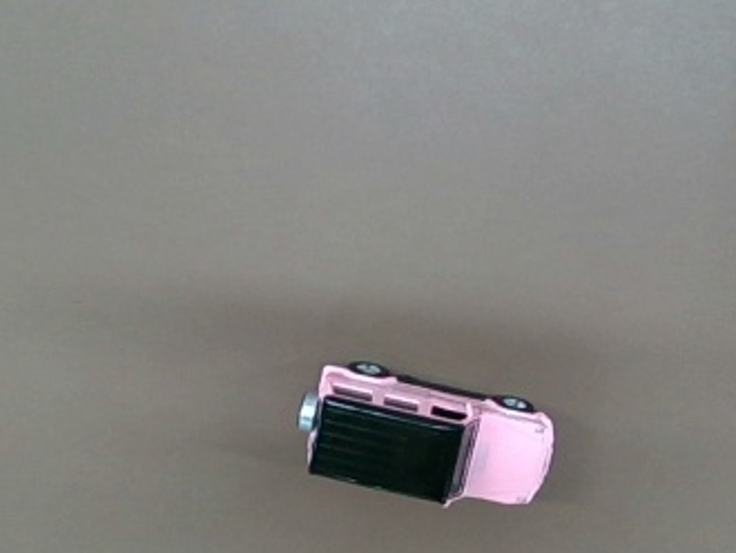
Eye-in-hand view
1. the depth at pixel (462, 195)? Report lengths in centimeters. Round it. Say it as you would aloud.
forty-four centimetres
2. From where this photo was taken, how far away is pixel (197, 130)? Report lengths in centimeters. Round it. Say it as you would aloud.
forty-five centimetres
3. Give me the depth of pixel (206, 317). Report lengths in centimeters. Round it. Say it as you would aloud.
forty-seven centimetres
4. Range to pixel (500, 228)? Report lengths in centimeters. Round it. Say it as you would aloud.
forty-five centimetres
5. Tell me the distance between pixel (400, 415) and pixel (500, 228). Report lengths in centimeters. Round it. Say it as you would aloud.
eleven centimetres
